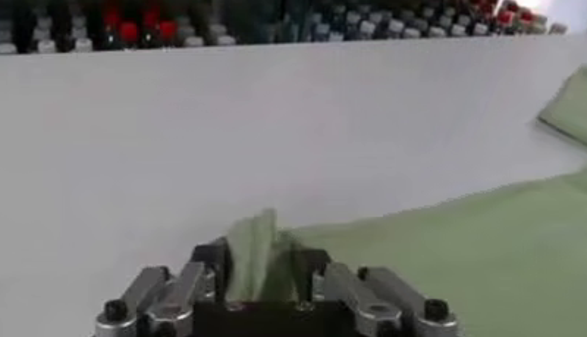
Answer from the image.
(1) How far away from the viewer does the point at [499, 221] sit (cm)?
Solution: The distance between the lens and the point at [499, 221] is 29.0 centimeters.
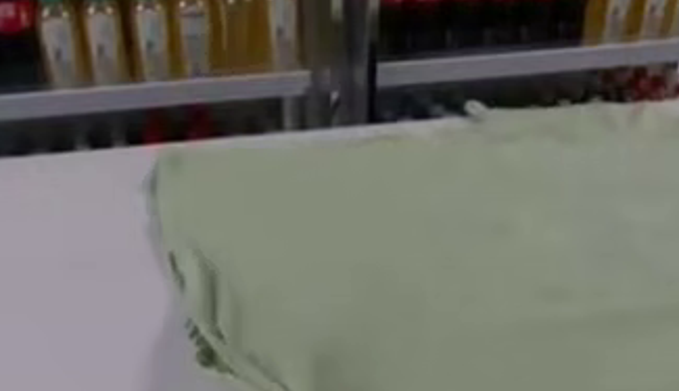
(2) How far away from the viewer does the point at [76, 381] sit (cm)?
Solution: The distance between the lens and the point at [76, 381] is 32.6 centimeters.
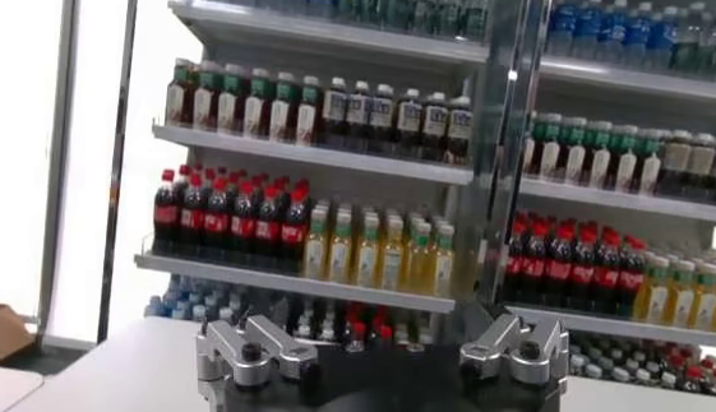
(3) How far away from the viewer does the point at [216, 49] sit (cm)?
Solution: The distance between the lens and the point at [216, 49] is 146.4 centimeters.
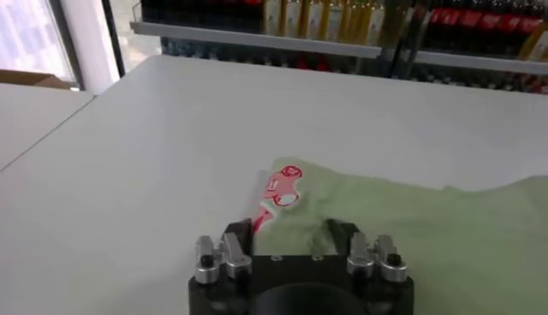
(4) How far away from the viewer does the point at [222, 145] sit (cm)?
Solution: The distance between the lens and the point at [222, 145] is 32.9 centimeters.
